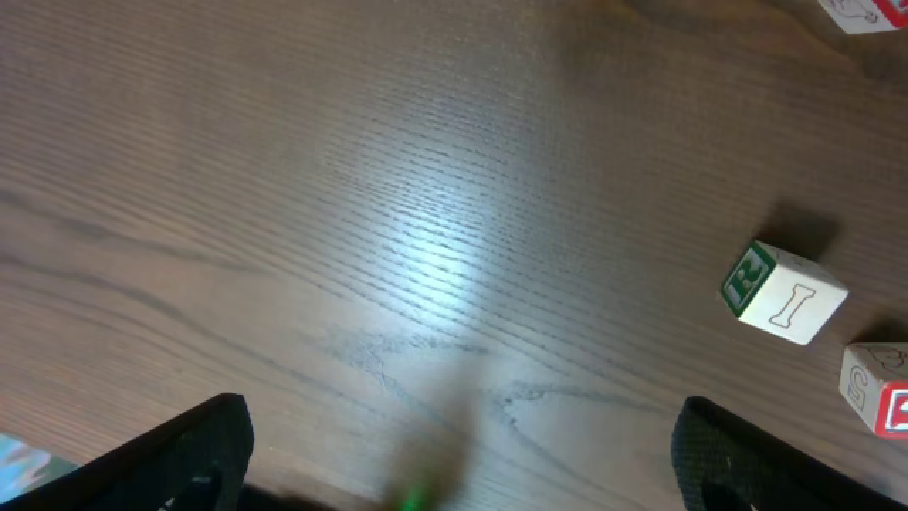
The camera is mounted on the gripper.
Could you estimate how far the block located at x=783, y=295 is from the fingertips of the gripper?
166 millimetres.
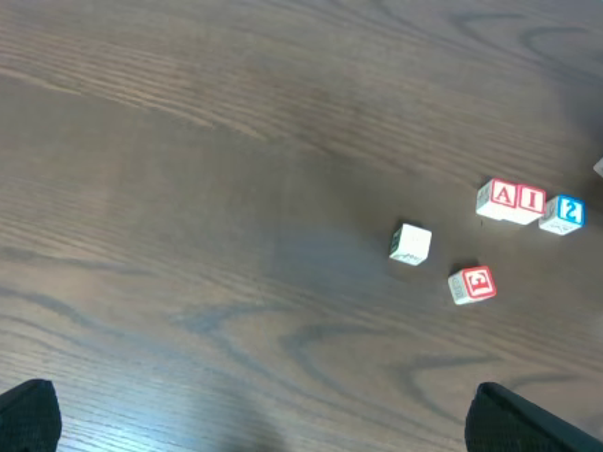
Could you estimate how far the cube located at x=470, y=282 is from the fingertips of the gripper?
400 millimetres.
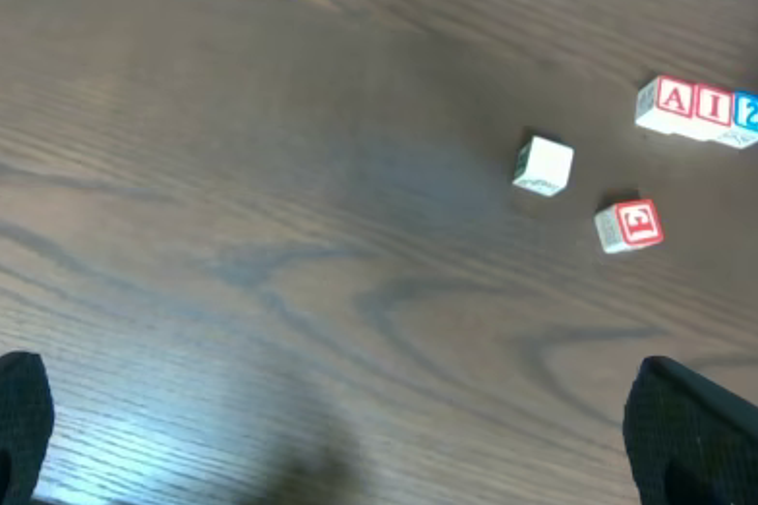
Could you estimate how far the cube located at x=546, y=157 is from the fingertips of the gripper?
382 millimetres.
